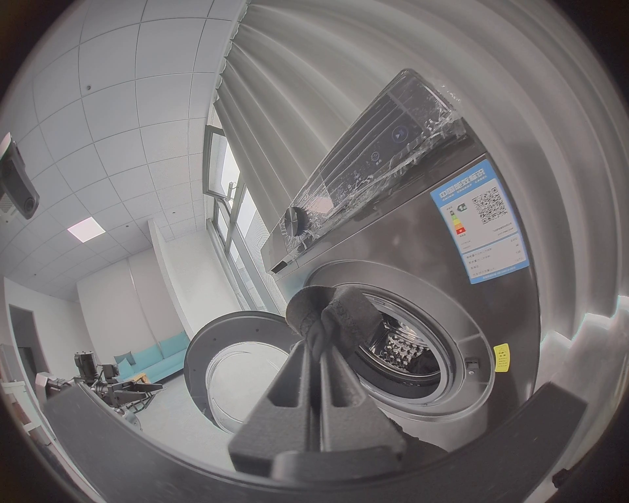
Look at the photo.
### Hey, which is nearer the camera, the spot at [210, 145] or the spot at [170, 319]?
the spot at [210, 145]

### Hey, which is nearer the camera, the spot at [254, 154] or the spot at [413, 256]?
the spot at [413, 256]

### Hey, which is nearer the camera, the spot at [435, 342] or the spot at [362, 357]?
the spot at [435, 342]

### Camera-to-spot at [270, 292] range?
2.654m

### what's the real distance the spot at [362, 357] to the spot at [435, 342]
0.299m

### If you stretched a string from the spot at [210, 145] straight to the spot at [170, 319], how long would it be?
3.186m

